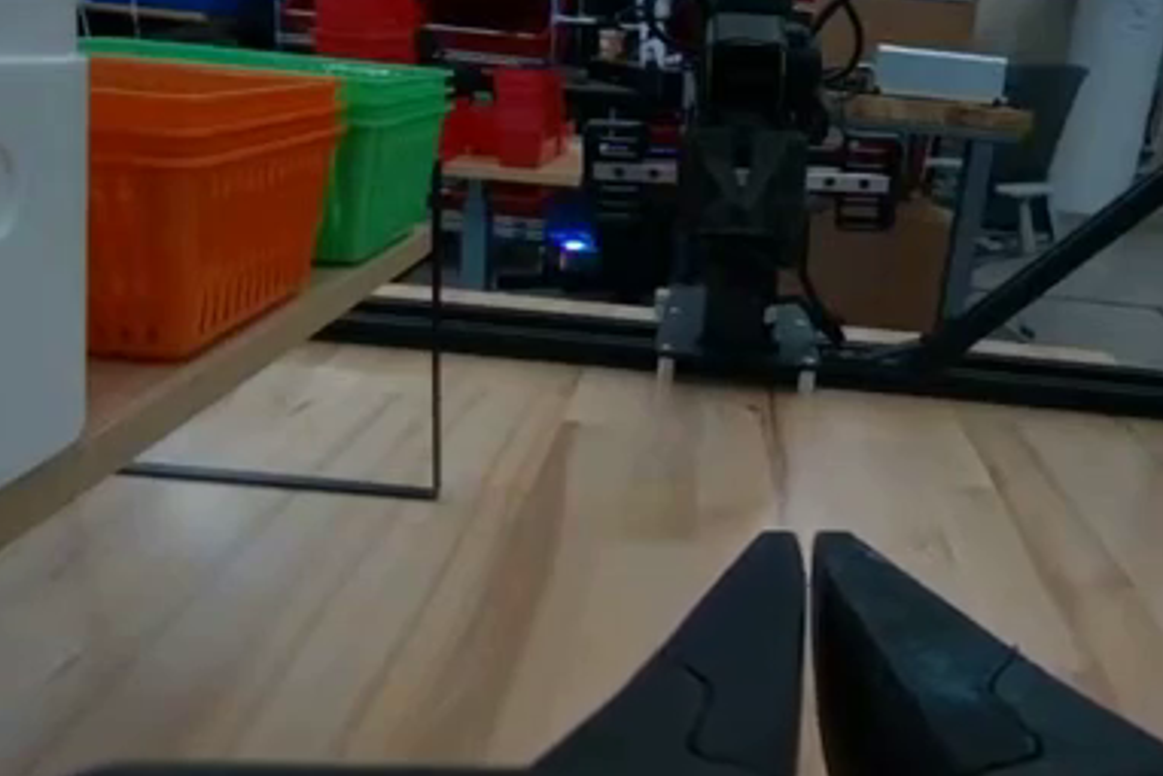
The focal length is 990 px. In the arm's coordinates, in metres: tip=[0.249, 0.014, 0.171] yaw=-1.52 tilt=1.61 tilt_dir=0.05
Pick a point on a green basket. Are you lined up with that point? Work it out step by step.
Green basket: pixel (391, 95)
Going straight down, the gripper lands: below the image
Error right in the image: about -0.143 m
Error up in the image: about 0.292 m
Image right, in the arm's axes = (cos(yaw), sin(yaw)) = (cos(-1.52), sin(-1.52)) = (0.051, -0.999)
Image up, in the arm's axes = (-sin(yaw), cos(yaw)) = (0.999, 0.051)
Move = error right * image right + error up * image up = -0.143 * (0.051, -0.999) + 0.292 * (0.999, 0.051) = (0.284, 0.158) m
New position = tip + move = (0.249, 0.014) + (0.284, 0.158) = (0.533, 0.172) m
Length of the move = sqrt(0.284^2 + 0.158^2) = 0.325 m
Lined up (within 0.02 m)? 0.325 >= 0.02, so no
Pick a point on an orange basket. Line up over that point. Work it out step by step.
Orange basket: pixel (214, 141)
Going straight down, the gripper lands: below the image
Error right in the image: about -0.149 m
Error up in the image: about 0.168 m
Image right, in the arm's axes = (cos(yaw), sin(yaw)) = (cos(-1.52), sin(-1.52)) = (0.051, -0.999)
Image up, in the arm's axes = (-sin(yaw), cos(yaw)) = (0.999, 0.051)
Move = error right * image right + error up * image up = -0.149 * (0.051, -0.999) + 0.168 * (0.999, 0.051) = (0.160, 0.157) m
New position = tip + move = (0.249, 0.014) + (0.160, 0.157) = (0.409, 0.171) m
Length of the move = sqrt(0.160^2 + 0.157^2) = 0.224 m
Lined up before moving (within 0.02 m)? 0.224 >= 0.02, so no
